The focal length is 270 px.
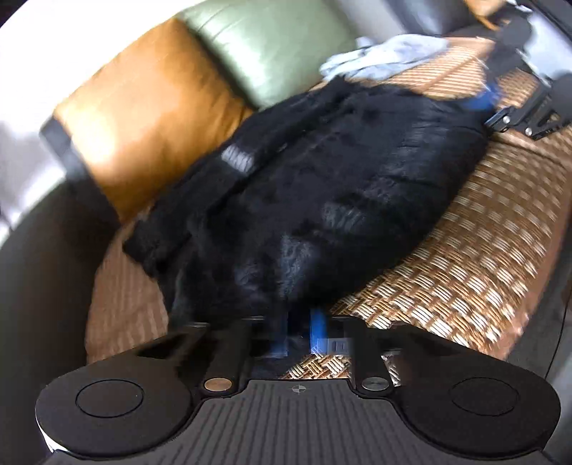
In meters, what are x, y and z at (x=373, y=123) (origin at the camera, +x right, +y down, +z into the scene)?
(0.088, -0.132, 0.260)

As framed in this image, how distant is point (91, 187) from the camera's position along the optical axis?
0.570m

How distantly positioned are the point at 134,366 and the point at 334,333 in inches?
2.79

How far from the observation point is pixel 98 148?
46.4cm

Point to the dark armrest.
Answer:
(47, 286)

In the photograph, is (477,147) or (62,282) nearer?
(477,147)

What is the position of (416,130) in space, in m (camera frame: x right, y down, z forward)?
(0.117, -0.109, 0.218)

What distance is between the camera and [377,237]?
0.527 ft

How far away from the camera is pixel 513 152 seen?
176 millimetres

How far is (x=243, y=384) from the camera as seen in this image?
0.206ft

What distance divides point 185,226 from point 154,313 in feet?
0.321

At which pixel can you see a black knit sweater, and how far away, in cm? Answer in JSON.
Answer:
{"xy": [322, 193], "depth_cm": 20.7}

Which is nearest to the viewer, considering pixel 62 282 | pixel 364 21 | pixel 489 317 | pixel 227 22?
pixel 489 317

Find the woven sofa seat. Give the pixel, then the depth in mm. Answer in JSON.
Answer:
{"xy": [465, 258], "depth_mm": 147}

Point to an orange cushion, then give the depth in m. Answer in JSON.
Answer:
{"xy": [150, 118], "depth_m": 0.470}

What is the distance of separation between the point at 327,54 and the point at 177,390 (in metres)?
0.722

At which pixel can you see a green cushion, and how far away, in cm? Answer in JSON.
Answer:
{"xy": [282, 47], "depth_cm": 51.0}

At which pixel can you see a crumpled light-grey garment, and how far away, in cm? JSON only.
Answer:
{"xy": [386, 61], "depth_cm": 36.1}

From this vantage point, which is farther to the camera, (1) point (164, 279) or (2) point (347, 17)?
(2) point (347, 17)

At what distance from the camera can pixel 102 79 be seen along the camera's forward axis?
40.5 centimetres

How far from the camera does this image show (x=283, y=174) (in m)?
0.264

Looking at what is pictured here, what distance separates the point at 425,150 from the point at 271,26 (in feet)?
1.807

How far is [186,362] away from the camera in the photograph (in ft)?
0.231
